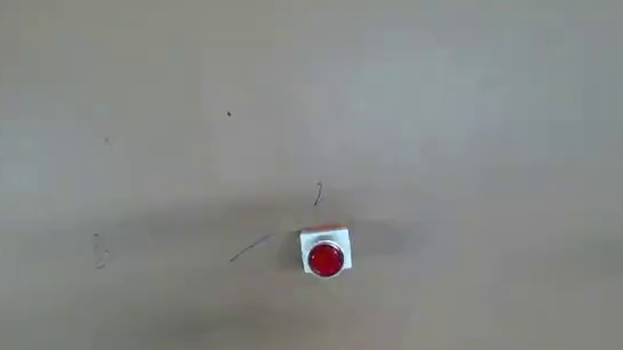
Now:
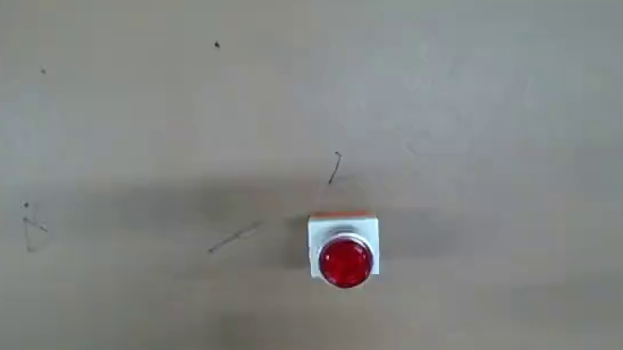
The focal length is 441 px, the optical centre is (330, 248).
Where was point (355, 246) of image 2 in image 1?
[331, 248]
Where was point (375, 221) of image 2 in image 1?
[346, 231]
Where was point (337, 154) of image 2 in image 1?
[319, 185]
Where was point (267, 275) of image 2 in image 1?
[272, 275]
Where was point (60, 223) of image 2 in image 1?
[119, 246]
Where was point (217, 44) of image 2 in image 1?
[228, 112]
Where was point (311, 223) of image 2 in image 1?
[302, 235]
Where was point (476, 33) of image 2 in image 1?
[411, 93]
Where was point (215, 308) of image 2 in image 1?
[235, 302]
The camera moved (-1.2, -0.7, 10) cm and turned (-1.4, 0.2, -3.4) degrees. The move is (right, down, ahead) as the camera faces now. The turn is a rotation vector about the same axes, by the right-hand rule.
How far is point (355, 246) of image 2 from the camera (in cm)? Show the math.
Same point in image 1: (331, 248)
Lens distortion: small
With the camera's turn undone = (331, 248) rotated by (1.4, -0.2, 3.4) degrees = (330, 237)
Shift in x = 330 − 355 = -25 px
Pixels from centre = 330 − 330 = 0 px
Depth = (focal length × move right − pixels from centre × move ahead) ÷ shift = (441 × (-1.2) − 0 × 10) ÷ (-25) = (-529.2 − 0) ÷ (-25) = -529.2 ÷ (-25) = 21.2 cm
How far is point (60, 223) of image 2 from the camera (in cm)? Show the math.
Same point in image 1: (119, 246)
Lens distortion: small
With the camera's turn undone = (119, 246) rotated by (1.4, -0.2, 3.4) degrees = (118, 223)
Shift in x = 118 − 60 = 58 px
Pixels from centre = 118 − 330 = -212 px
Depth = (focal length × move right − pixels from centre × move ahead) ÷ shift = (441 × (-1.2) − (-212) × 10) ÷ 58 = (-529.2 − (-2120)) ÷ 58 = 1590.8 ÷ 58 = 27.4 cm
